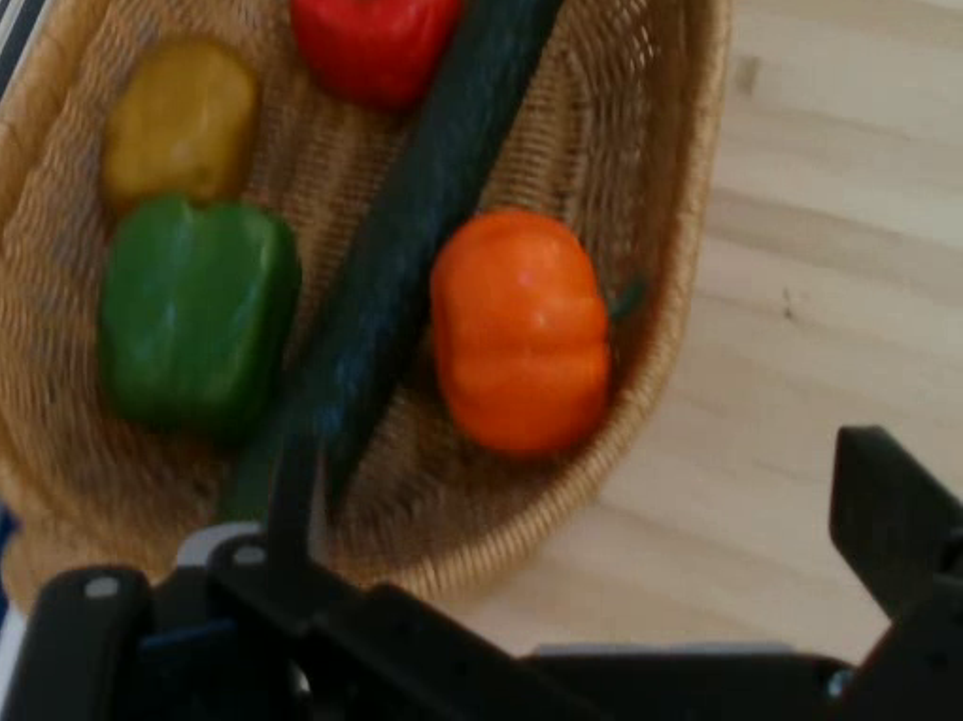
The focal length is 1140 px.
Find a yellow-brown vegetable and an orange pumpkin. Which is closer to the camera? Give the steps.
Yellow-brown vegetable: at (180, 121), depth ≈ 44.9 cm
Orange pumpkin: at (518, 331), depth ≈ 36.4 cm
Compare the depths: 36.4 < 44.9
Closer: orange pumpkin
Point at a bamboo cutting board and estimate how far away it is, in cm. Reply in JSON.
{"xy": [831, 304], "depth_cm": 44.5}
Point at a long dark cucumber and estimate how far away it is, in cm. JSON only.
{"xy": [442, 176], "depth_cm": 42.8}
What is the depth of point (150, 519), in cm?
41.6
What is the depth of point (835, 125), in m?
0.483
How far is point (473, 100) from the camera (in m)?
0.434
